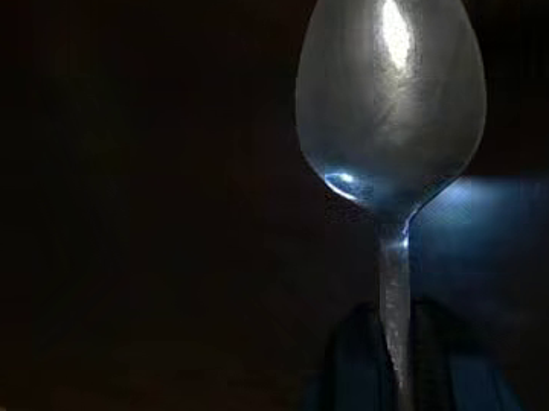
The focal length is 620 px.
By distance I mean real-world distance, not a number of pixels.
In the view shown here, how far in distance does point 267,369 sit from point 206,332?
0.021m

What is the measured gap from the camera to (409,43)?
0.377 ft

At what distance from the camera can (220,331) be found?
7.07 inches

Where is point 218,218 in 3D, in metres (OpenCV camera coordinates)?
(-0.018, 0.004, 0.207)

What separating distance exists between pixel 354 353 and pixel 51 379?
112 millimetres

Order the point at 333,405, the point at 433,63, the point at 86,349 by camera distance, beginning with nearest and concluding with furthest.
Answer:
the point at 333,405, the point at 433,63, the point at 86,349

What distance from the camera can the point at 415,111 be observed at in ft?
0.370

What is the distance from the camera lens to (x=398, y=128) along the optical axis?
0.113 meters

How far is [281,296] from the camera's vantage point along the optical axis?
0.187 metres

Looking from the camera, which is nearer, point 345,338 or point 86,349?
point 345,338

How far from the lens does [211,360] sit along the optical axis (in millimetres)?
173

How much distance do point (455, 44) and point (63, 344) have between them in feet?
0.432

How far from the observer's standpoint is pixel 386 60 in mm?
114

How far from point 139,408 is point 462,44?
121 millimetres

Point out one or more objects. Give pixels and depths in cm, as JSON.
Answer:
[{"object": "spoon", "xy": [389, 72], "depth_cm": 11.4}]

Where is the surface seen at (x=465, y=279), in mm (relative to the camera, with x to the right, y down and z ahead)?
(61, 24, 192)

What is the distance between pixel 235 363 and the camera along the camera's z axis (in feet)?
0.566

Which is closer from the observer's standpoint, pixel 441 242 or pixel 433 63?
pixel 433 63
